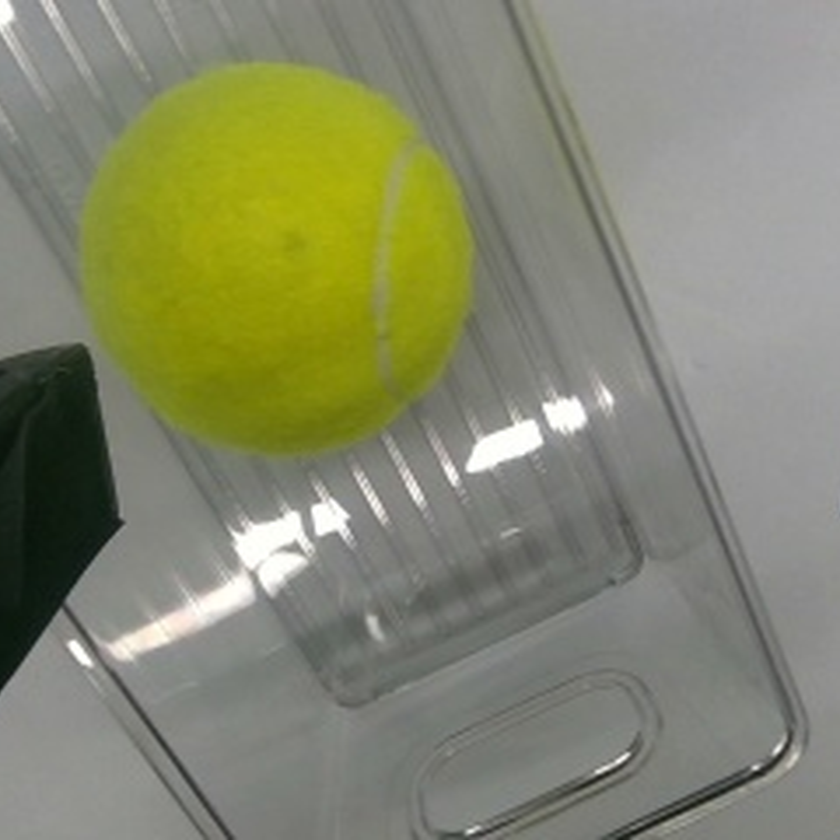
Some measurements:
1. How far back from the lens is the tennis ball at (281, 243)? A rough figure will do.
Somewhere near 0.11 m.
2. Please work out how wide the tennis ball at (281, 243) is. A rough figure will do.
I'd put it at 0.06 m.
